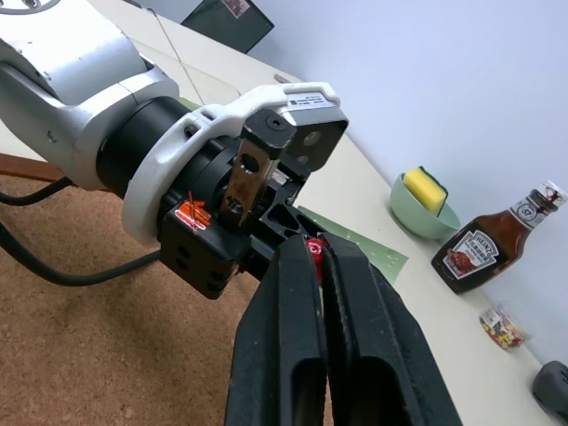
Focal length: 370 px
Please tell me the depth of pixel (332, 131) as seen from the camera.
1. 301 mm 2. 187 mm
2
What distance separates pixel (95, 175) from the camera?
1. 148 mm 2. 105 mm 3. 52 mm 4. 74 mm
1
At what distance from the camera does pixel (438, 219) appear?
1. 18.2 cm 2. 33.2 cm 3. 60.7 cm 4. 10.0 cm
3
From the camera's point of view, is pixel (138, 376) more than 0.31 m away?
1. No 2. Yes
1
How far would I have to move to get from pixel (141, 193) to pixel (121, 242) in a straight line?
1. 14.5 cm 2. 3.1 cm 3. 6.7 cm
1
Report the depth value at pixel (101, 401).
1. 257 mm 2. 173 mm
2
